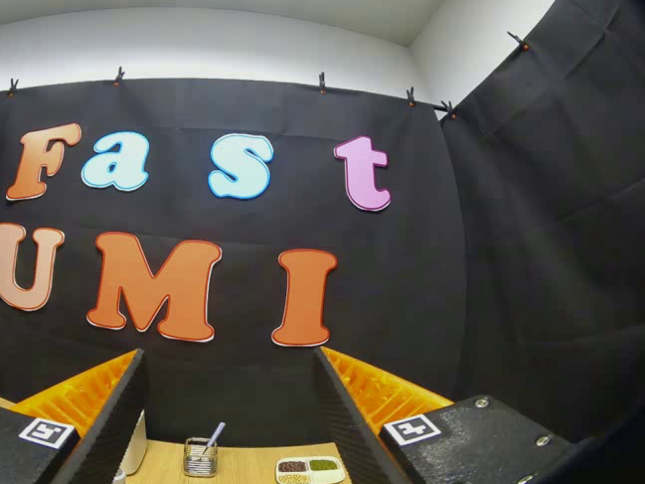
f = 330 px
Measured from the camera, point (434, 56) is 1933 mm away.
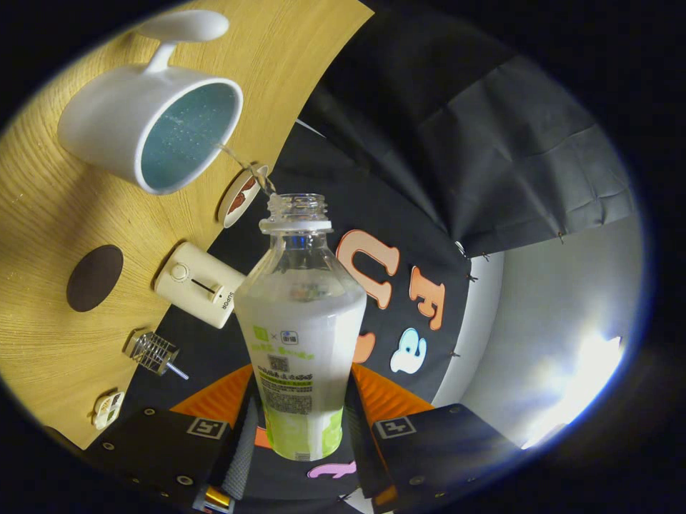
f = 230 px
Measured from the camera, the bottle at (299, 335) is 79 mm away.
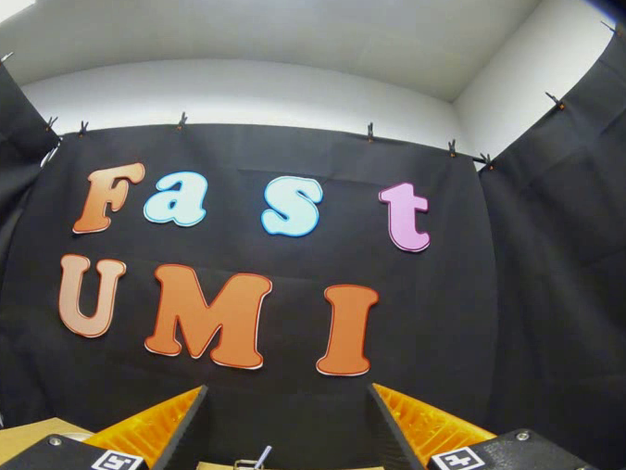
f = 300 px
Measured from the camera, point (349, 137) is 1168 mm away.
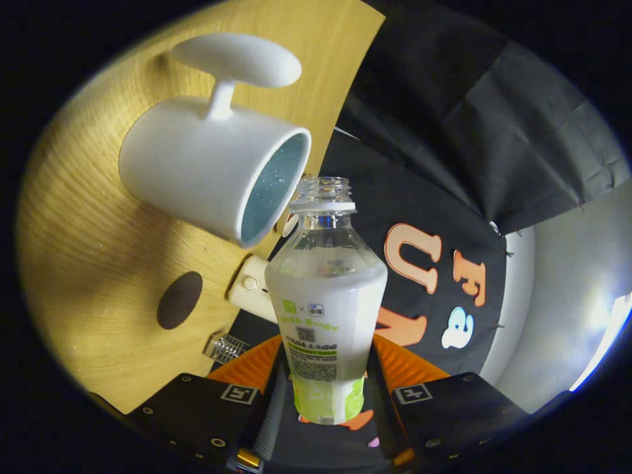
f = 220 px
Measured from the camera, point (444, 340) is 711 mm away.
